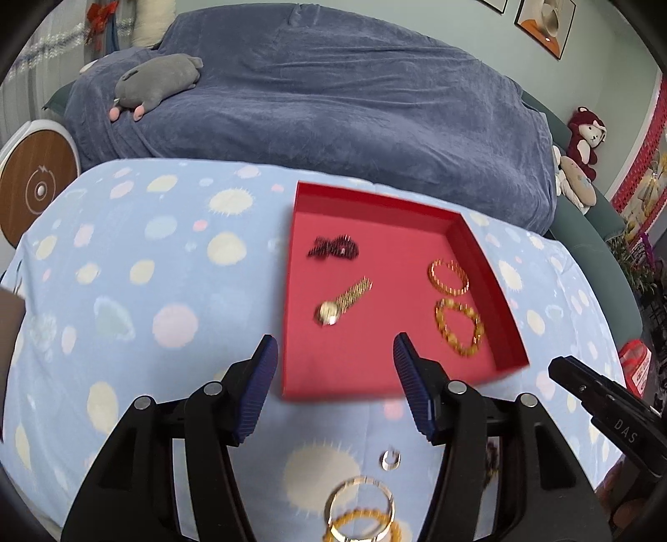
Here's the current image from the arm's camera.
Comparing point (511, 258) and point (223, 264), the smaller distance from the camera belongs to point (223, 264).
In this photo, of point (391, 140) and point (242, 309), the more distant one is point (391, 140).
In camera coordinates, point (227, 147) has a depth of 71 cm.
